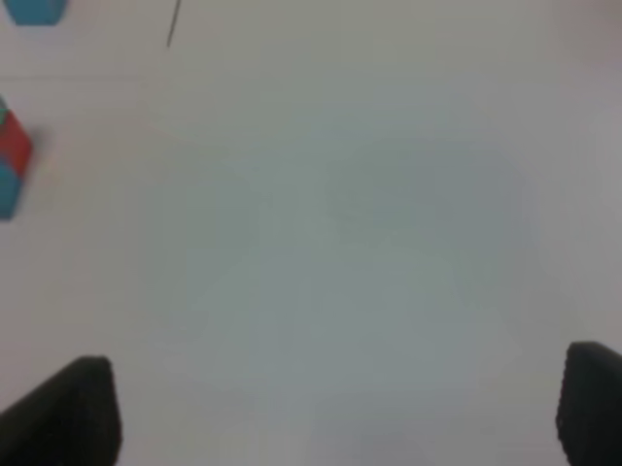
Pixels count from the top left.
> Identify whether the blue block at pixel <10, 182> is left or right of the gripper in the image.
left
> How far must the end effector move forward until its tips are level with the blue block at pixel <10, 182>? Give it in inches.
14
